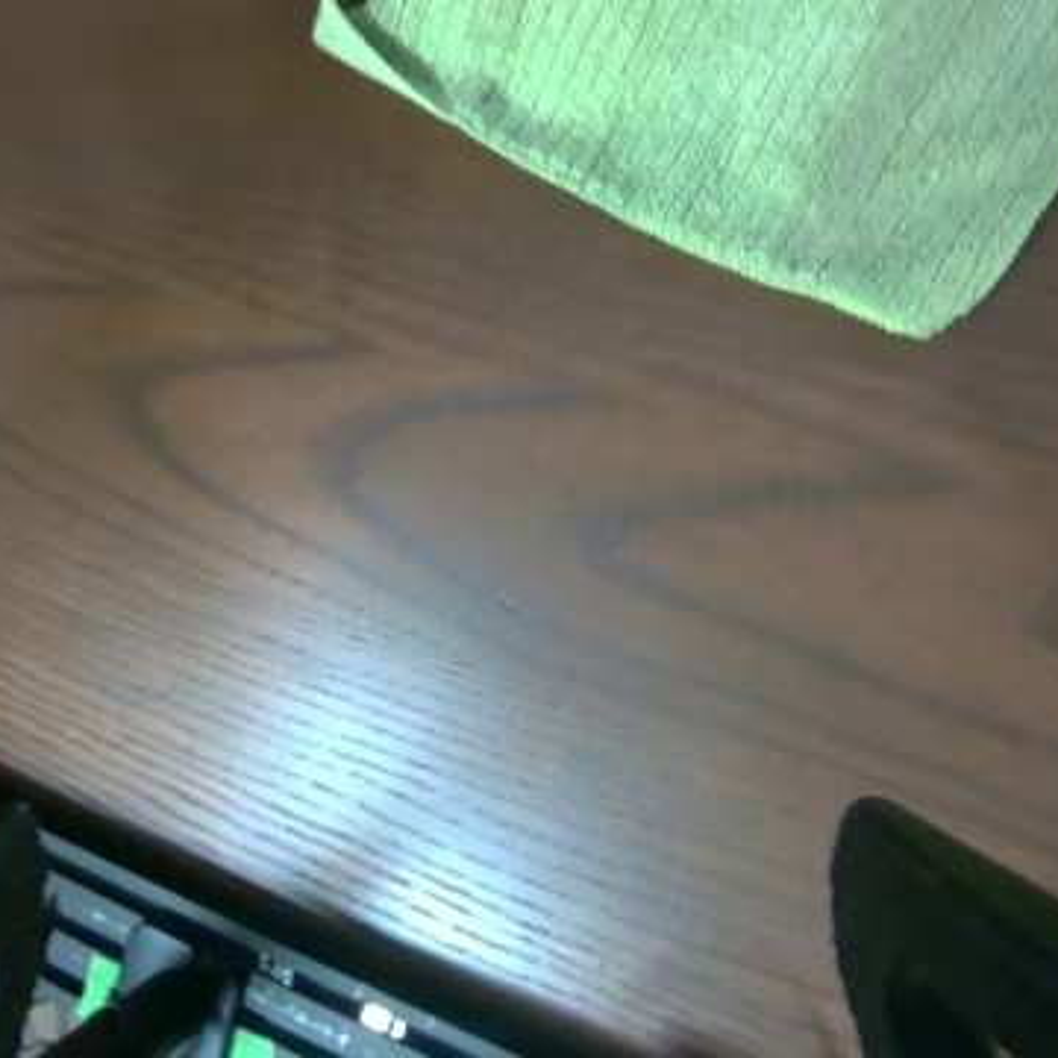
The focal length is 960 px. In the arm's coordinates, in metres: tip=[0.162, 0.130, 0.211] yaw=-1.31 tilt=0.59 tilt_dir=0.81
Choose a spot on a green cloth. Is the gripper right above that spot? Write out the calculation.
Green cloth: pixel (836, 142)
Going straight down, the gripper lands at: (660, 678)
Error right in the image: about 0.056 m
Error up in the image: about 0.167 m
Image right, in the arm's axes = (cos(yaw), sin(yaw)) = (cos(-1.31), sin(-1.31)) = (0.258, -0.966)
Image up, in the arm's axes = (-sin(yaw), cos(yaw)) = (0.966, 0.258)
Move = error right * image right + error up * image up = 0.056 * (0.258, -0.966) + 0.167 * (0.966, 0.258) = (0.176, -0.011) m
Target = tip + move = (0.162, 0.130) + (0.176, -0.011) = (0.338, 0.119) m
Length of the move = sqrt(0.176^2 + (-0.011)^2) = 0.176 m
Lined up (within 0.02 m)? 0.176 >= 0.02, so no
